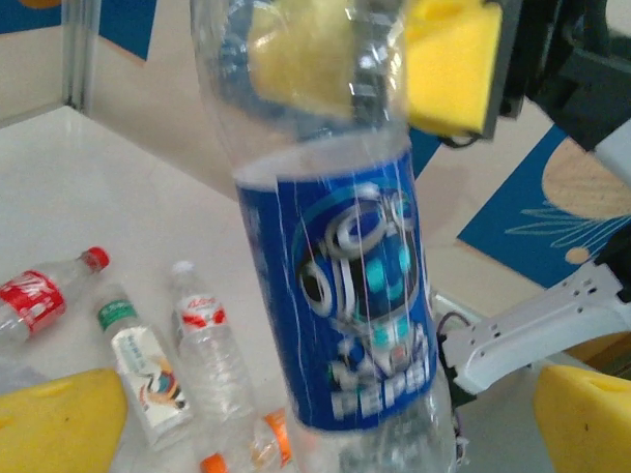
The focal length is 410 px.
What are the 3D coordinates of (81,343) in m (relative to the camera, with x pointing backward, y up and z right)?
(-0.468, -0.123, -0.270)

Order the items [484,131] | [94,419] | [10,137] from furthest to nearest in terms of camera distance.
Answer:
[10,137], [484,131], [94,419]

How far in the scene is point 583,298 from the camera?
396 mm

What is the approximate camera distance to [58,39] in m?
0.712

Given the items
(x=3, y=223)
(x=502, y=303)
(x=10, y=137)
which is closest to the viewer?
(x=3, y=223)

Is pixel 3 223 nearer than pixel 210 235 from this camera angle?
Yes

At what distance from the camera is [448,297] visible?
809mm

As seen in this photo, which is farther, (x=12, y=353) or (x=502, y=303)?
(x=502, y=303)

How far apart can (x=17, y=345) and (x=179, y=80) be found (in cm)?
51.0

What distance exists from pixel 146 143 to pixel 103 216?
26.8 centimetres

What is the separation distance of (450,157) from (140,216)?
0.510 meters

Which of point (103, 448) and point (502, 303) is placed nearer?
point (103, 448)

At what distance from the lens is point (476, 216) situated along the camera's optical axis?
0.713m

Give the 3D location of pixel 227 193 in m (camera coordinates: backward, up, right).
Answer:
(-0.835, 0.089, -0.180)

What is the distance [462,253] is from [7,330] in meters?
0.688

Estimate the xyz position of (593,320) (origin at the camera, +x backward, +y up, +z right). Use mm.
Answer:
(-387, -81, 269)

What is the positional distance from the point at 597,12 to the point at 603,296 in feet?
0.907

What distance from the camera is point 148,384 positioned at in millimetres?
407

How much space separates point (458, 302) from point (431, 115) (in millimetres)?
754

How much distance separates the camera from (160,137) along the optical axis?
2.658 ft

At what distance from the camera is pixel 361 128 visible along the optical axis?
11.4cm

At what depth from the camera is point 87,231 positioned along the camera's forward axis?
582 mm

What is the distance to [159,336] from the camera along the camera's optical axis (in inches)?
20.19
